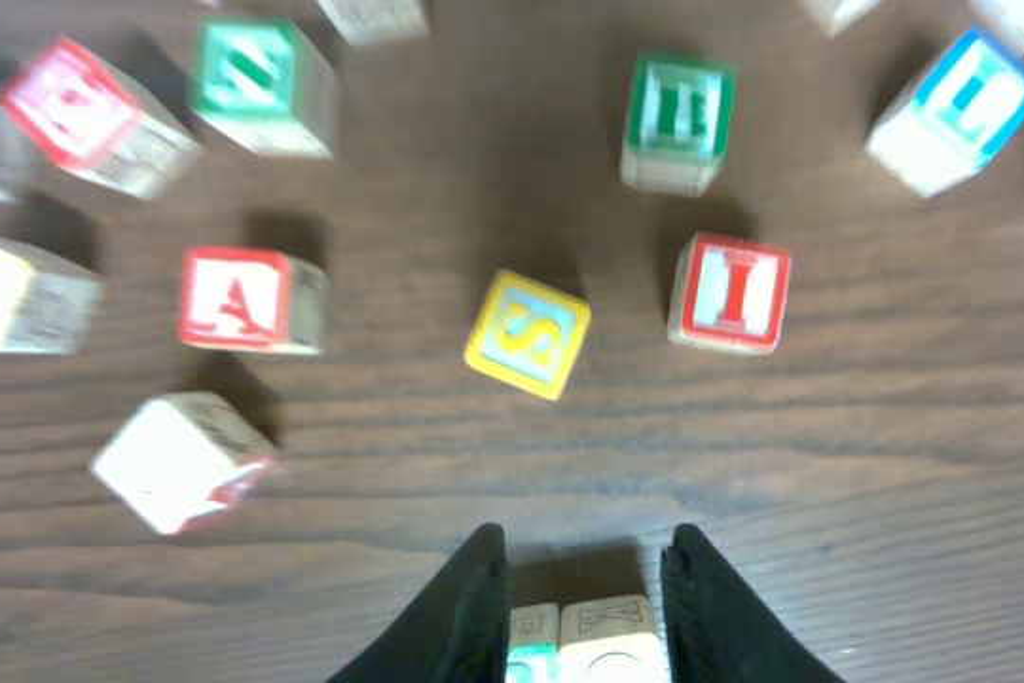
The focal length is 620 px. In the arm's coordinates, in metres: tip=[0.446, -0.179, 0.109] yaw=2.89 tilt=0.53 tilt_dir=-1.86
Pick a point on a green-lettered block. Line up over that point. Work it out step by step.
Green-lettered block: pixel (683, 88)
Where the gripper would land: (569, 465)
Offset right in the picture ≈ 0.032 m
Offset up in the picture ≈ 0.117 m
Picture right, in the arm's axes = (cos(yaw), sin(yaw)) = (cos(2.89), sin(2.89)) = (-0.969, 0.249)
Picture up, in the arm's axes = (-sin(yaw), cos(yaw)) = (-0.249, -0.969)
Move = offset right × picture right + offset up × picture up = 0.032 × (-0.969, 0.249) + 0.117 × (-0.249, -0.969) = (-0.060, -0.105) m
Goal = tip + move = (0.446, -0.179) + (-0.060, -0.105) = (0.386, -0.284) m
Length of the move = √((-0.060)² + (-0.105)²) = 0.121 m
Lined up already (within 0.02 m)? 0.121 ≥ 0.02, so no
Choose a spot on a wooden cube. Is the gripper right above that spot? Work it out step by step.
Wooden cube: pixel (255, 306)
Where the gripper would land: (569, 465)
Offset right in the picture ≈ -0.094 m
Offset up in the picture ≈ 0.049 m
Picture right, in the arm's axes = (cos(yaw), sin(yaw)) = (cos(2.89), sin(2.89)) = (-0.969, 0.249)
Picture up, in the arm's axes = (-sin(yaw), cos(yaw)) = (-0.249, -0.969)
Move = offset right × picture right + offset up × picture up = -0.094 × (-0.969, 0.249) + 0.049 × (-0.249, -0.969) = (0.079, -0.071) m
Goal = tip + move = (0.446, -0.179) + (0.079, -0.071) = (0.525, -0.250) m
Length of the move = √(0.079² + (-0.071)²) = 0.106 m
Lined up (within 0.02 m)? 0.106 ≥ 0.02, so no
